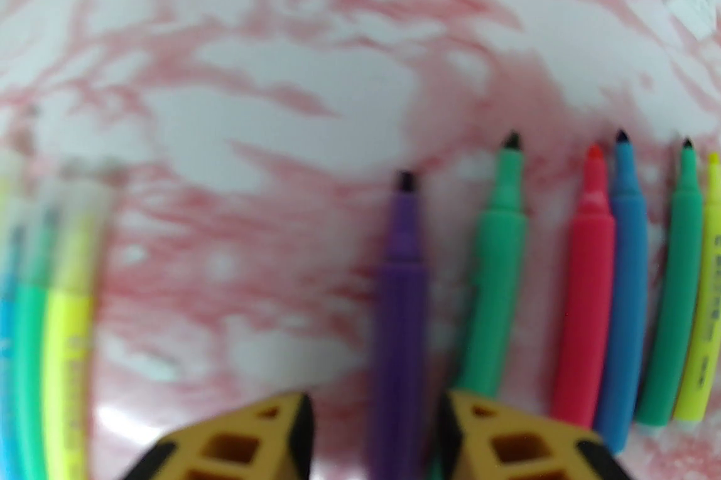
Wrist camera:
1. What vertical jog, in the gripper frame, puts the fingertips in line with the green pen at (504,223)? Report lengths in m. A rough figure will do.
0.03 m up
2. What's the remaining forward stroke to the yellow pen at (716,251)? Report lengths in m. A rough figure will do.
0.04 m
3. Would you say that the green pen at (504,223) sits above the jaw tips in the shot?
yes
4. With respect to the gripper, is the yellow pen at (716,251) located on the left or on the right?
right
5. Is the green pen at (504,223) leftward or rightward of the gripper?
right
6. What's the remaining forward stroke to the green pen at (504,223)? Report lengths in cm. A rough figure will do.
4 cm
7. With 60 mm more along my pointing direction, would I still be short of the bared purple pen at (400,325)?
no
